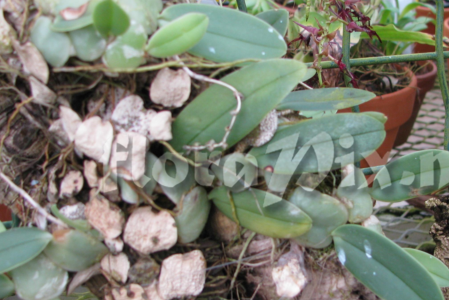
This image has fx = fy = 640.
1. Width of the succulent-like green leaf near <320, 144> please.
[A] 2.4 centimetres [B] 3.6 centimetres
[A]
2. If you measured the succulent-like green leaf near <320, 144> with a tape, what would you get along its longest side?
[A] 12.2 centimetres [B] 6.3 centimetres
[B]
